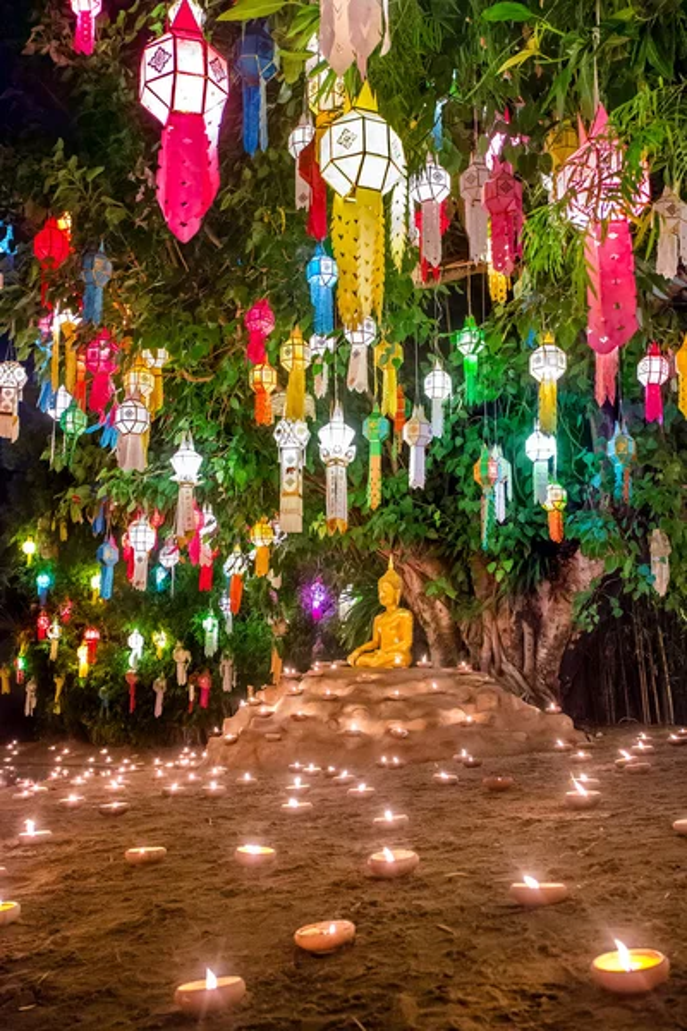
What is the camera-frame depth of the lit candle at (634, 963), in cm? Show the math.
Edge pixels: (590, 967), (669, 967)
Actual span across the line of sight: about 15.8 cm
Apparent span = 669 - 590 = 79 px
Focal length: about 830 px
Depth = focal length * actual span / apparent span = 830 * 15.8 / 79 = 166.0 cm
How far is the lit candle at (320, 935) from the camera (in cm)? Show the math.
Edge pixels: (294, 944), (356, 930)
Actual span across the line of sight: about 15.3 cm
Apparent span = sqrt((356 - 294)^2 + (944 - 930)^2) = 64 px
Depth = focal length * actual span / apparent span = 830 * 15.3 / 64 = 198.4 cm
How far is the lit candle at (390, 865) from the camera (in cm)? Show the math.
Edge pixels: (366, 862), (419, 862)
Actual span across the line of sight: about 17.0 cm
Apparent span = 419 - 366 = 53 px
Depth = focal length * actual span / apparent span = 830 * 17.0 / 53 = 266.2 cm
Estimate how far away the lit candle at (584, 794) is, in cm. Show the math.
Edge pixels: (567, 789), (595, 806)
Actual span across the line of sight: about 14.6 cm
Apparent span = sqrt((595 - 567)^2 + (806 - 789)^2) = 33 px
Depth = focal length * actual span / apparent span = 830 * 14.6 / 33 = 367.2 cm
